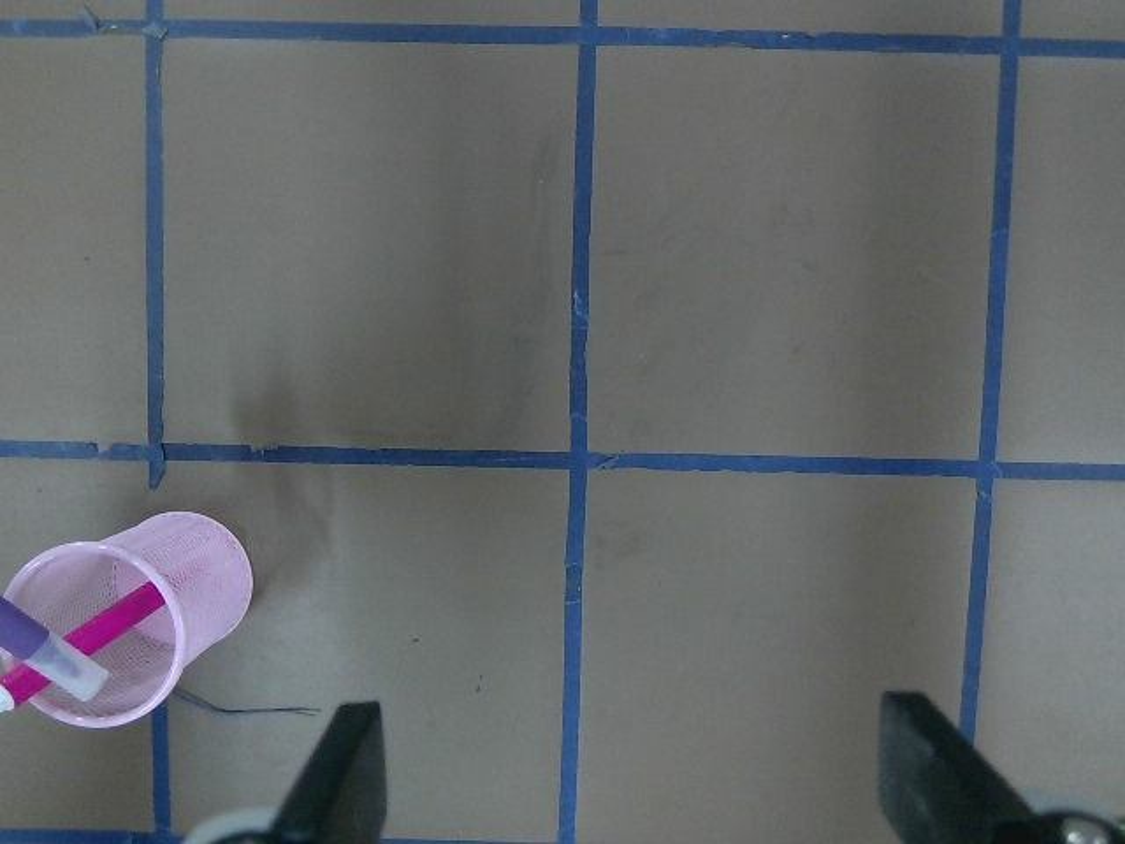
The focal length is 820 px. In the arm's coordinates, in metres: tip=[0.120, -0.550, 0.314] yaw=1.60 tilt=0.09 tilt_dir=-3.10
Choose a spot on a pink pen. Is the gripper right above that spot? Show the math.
Pink pen: pixel (21, 684)
Going straight down, the gripper lands at: (590, 509)
Offset right in the image ≈ -0.260 m
Offset up in the image ≈ -0.057 m
Image right, in the arm's axes = (cos(yaw), sin(yaw)) = (cos(1.60), sin(1.60)) = (-0.029, 1.000)
Image up, in the arm's axes = (-sin(yaw), cos(yaw)) = (-1.000, -0.029)
Move = offset right × image right + offset up × image up = -0.260 × (-0.029, 1.000) + (-0.057) × (-1.000, -0.029) = (0.065, -0.258) m
Target = tip + move = (0.120, -0.550) + (0.065, -0.258) = (0.185, -0.808) m
Length of the move = √(0.065² + (-0.258)²) = 0.266 m
Lined up (within 0.02 m)? 0.266 ≥ 0.02, so no
